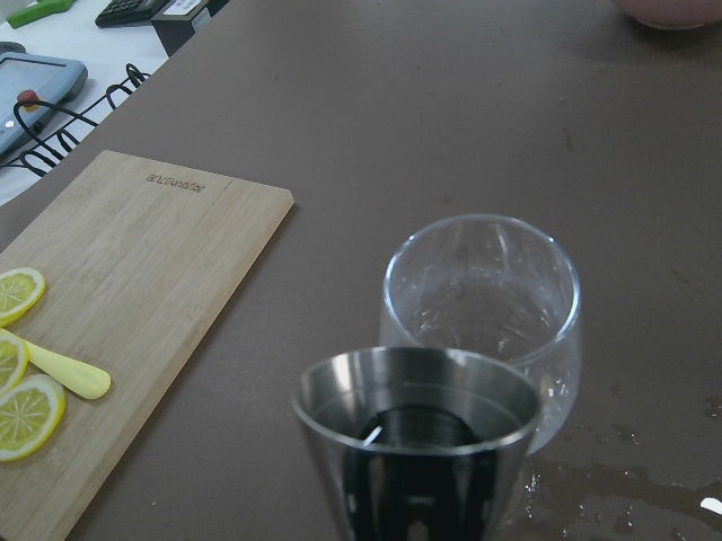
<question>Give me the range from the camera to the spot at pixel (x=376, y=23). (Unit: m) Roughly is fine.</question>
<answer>Maybe 0.66 m.</answer>
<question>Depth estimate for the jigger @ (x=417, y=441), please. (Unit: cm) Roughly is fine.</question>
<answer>Close to 19 cm.</answer>
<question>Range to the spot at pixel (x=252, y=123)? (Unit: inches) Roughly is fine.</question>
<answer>It's 23 in away.</answer>
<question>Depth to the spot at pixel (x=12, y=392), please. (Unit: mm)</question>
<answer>382 mm.</answer>
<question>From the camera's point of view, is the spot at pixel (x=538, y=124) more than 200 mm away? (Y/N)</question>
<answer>Y</answer>
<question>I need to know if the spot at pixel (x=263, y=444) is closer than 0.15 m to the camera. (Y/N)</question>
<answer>N</answer>
